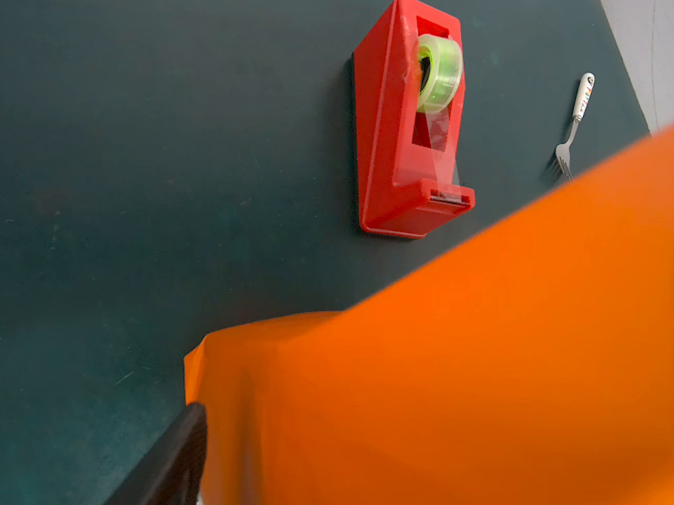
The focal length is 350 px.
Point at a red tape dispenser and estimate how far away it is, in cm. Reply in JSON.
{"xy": [408, 55], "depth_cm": 23.2}
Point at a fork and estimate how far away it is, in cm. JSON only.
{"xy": [587, 79], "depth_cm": 44.7}
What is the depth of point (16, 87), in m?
0.196
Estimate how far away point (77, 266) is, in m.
0.188
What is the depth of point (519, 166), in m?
0.361
